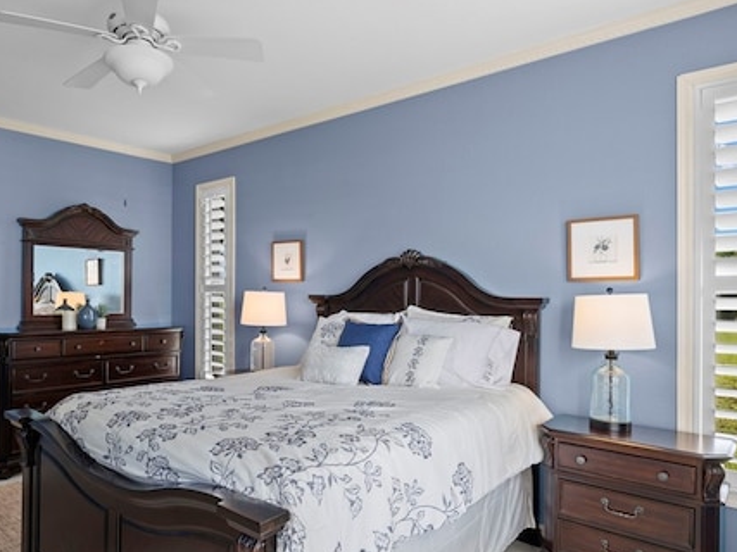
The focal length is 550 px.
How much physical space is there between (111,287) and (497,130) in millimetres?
3796

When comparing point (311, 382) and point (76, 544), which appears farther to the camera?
point (311, 382)

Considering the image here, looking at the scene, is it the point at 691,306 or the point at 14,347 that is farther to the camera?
the point at 14,347

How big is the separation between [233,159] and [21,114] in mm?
1800

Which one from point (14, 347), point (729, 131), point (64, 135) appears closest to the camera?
point (729, 131)

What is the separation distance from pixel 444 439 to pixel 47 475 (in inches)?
69.3

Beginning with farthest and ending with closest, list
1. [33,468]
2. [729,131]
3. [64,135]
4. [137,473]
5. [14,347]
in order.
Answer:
[64,135] > [14,347] > [729,131] > [33,468] > [137,473]

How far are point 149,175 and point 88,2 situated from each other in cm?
306

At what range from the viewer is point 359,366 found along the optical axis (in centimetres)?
327

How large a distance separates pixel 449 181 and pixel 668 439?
195 centimetres

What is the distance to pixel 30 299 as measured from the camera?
451cm

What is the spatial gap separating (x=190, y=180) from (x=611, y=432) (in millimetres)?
4447

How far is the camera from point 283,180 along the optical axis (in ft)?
15.5

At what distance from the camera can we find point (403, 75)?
12.3 feet

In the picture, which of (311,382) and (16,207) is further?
(16,207)

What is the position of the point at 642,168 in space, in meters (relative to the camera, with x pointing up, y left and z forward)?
(0.56, -1.43, 3.08)

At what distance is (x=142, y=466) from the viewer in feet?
6.35

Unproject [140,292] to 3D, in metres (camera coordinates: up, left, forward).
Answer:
(-0.17, 2.35, 5.41)

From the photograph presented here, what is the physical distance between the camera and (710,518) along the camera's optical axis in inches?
94.9

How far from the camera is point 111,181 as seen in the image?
5196mm

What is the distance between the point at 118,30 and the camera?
2427 millimetres

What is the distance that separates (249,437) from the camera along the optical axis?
1.90 meters

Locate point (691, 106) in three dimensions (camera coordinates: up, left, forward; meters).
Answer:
(0.84, -1.59, 2.96)
